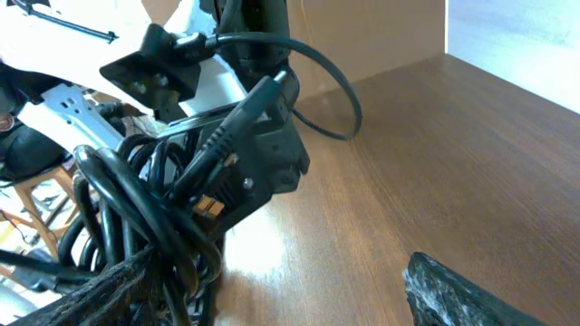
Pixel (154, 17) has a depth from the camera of 31.2in.
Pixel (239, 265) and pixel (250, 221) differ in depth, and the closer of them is pixel (239, 265).
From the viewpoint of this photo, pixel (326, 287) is 17.2in away.
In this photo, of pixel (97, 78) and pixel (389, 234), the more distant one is pixel (389, 234).
